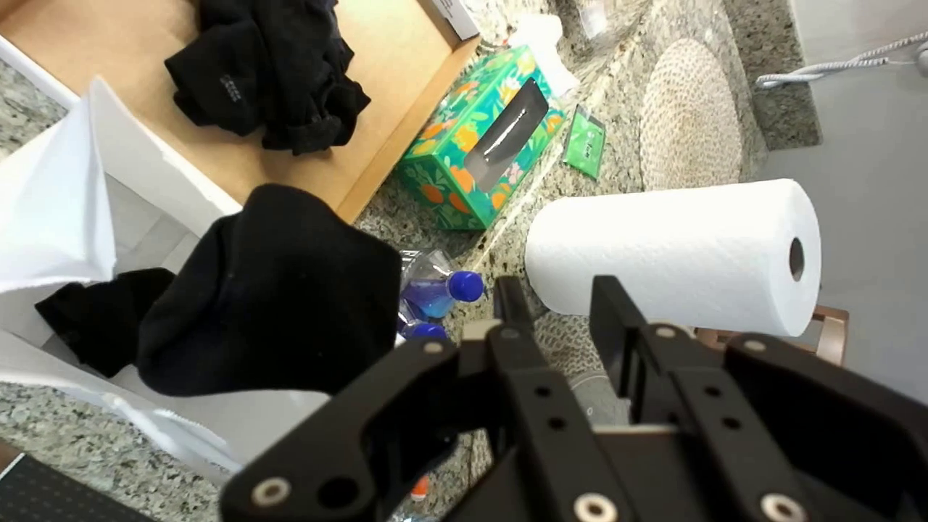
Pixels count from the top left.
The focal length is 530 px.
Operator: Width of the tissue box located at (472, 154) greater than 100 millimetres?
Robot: yes
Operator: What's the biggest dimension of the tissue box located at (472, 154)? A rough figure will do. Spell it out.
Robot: two hundred thirty-four millimetres
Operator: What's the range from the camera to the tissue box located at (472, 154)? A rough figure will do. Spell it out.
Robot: six hundred thirty millimetres
